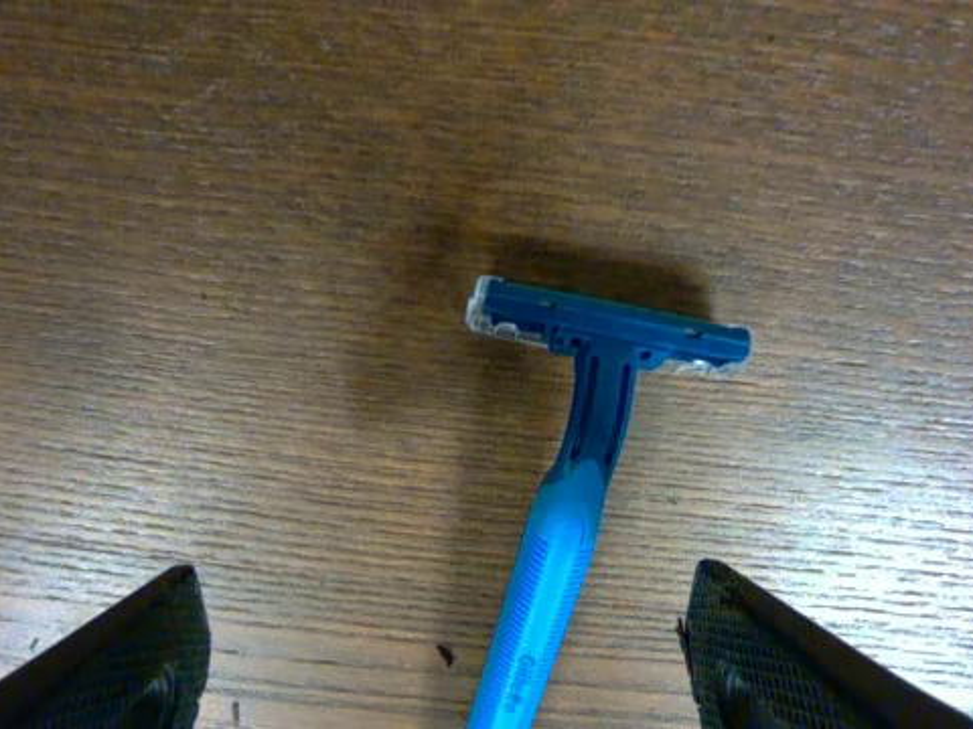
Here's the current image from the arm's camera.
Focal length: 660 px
**How far should the end effector advance along its axis to be level with the small blue razor? Reply in plain English.**
21 mm from the fingertips.

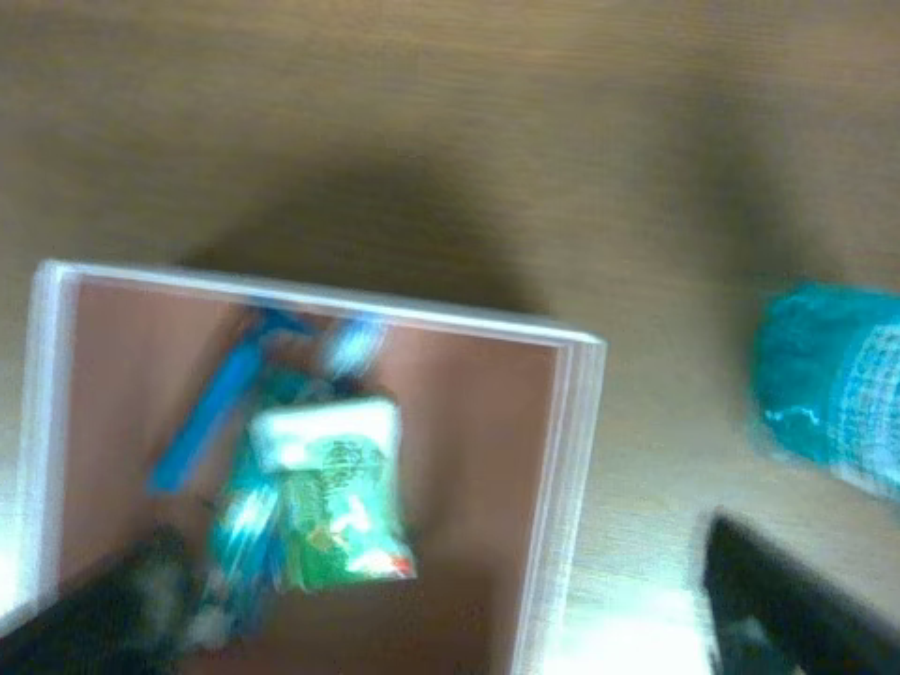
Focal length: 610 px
**How far should the end effector advance along its axis to be level with the blue bottle? Reply in plain English.**
111 mm from the fingertips.

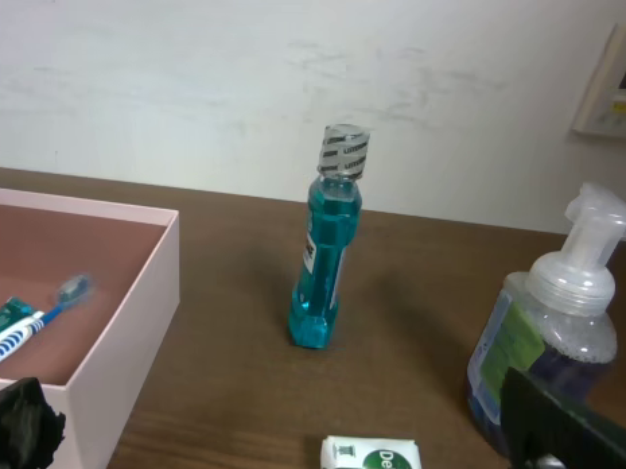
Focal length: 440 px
**How far should the end effector advance along its axis to be level with the soap bar seen at 360,460? Reply in plain English.**
98 mm from the fingertips.

